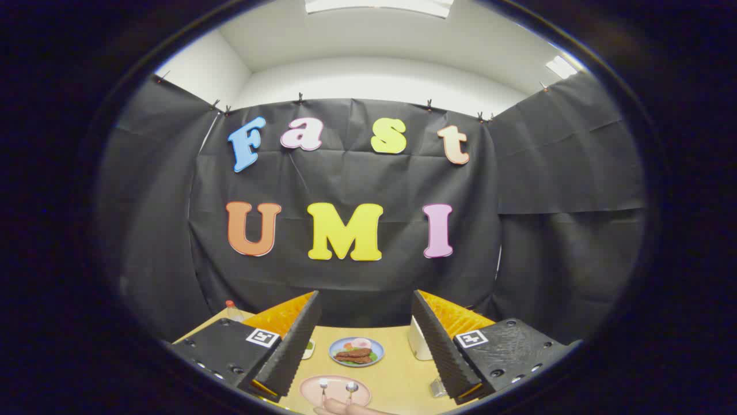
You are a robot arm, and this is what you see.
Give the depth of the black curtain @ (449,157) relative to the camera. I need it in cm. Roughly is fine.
98
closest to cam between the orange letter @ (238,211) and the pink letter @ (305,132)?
orange letter
